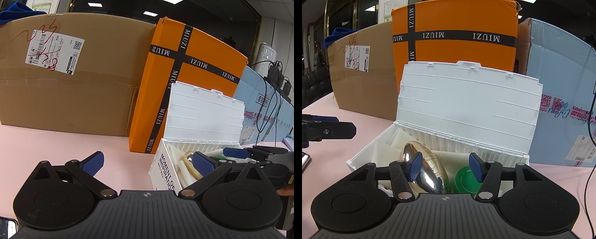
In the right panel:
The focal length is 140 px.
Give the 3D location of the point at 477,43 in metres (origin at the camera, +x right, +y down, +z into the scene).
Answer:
(0.043, -0.107, 0.157)

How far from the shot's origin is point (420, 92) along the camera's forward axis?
20.0 cm

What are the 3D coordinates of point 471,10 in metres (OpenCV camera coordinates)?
(0.036, -0.148, 0.133)

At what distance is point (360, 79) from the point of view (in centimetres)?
34.5

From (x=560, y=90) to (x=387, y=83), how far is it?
38.2 centimetres

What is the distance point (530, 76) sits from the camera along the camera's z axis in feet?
0.587

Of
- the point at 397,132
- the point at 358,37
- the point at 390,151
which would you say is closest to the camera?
the point at 390,151

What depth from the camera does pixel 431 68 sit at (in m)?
0.190

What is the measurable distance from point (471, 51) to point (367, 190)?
18.8 centimetres

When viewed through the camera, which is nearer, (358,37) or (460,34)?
(460,34)

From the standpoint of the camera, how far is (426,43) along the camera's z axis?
18.6cm

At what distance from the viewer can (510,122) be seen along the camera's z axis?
161 millimetres

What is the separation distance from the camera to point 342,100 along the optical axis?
0.436 m

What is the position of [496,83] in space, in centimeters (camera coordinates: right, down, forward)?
(6.7, -5.0, 16.2)

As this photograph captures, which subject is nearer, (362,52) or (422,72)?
(422,72)

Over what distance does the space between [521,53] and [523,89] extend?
85 mm

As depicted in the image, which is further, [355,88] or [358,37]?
[355,88]

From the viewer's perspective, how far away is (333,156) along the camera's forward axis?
0.830 ft

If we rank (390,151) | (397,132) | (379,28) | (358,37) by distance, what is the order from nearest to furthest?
(390,151) < (397,132) < (379,28) < (358,37)

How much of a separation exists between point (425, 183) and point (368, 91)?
13.95 inches

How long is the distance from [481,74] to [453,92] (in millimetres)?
45

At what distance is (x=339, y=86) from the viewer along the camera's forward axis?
39.5 cm

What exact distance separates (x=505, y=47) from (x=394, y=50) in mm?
185
